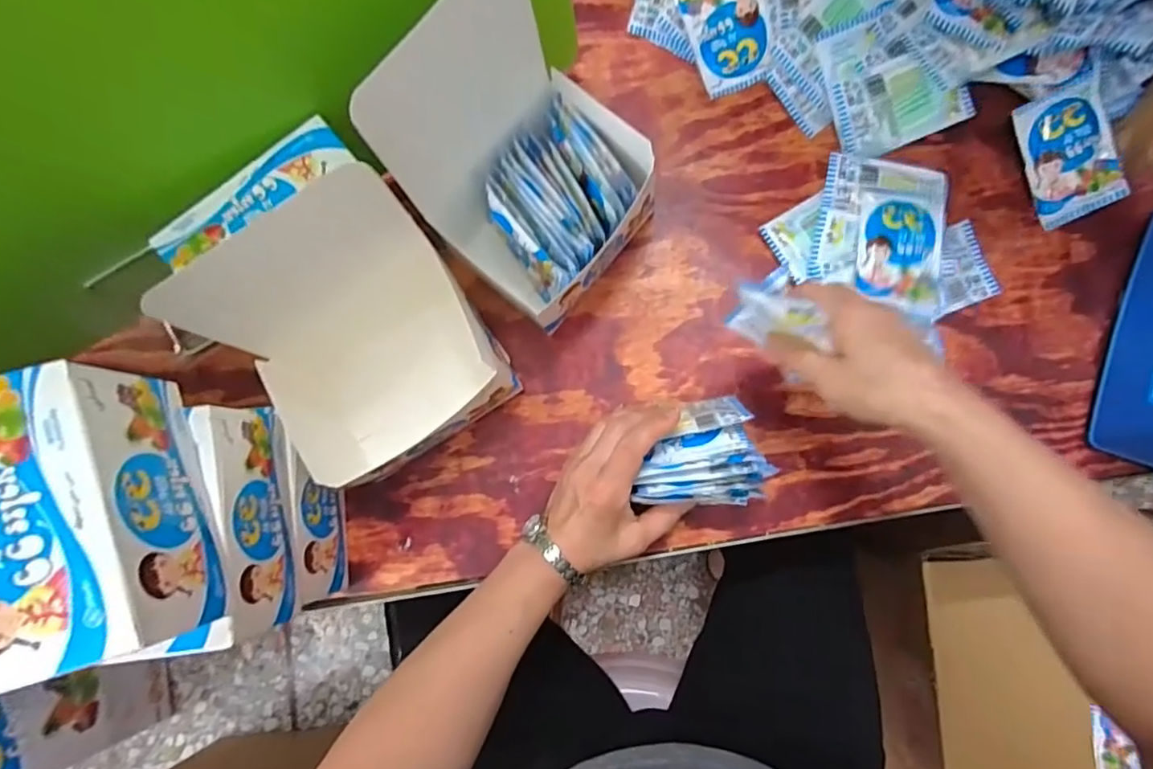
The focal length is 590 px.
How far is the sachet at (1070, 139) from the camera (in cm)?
48.6
